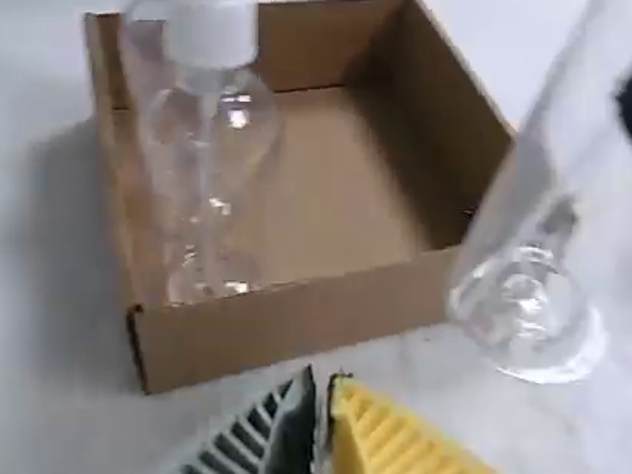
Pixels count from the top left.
Query: The cardboard box at (339,182) and point (432,447): distance? (Unit: cm)
Result: 21.1
Query: Work out how far point (257,146) is from the camera's viewpoint. (Unit: cm)
Result: 21.8
Query: please estimate depth for the cardboard box at (339,182)
(Unit: cm)
Result: 30.6
Query: Depth reading at point (100,327)? (Unit: cm)
Result: 25.6
Query: Which one is closer to the lens, point (432,447) or point (417,357), in this image?
Result: point (432,447)
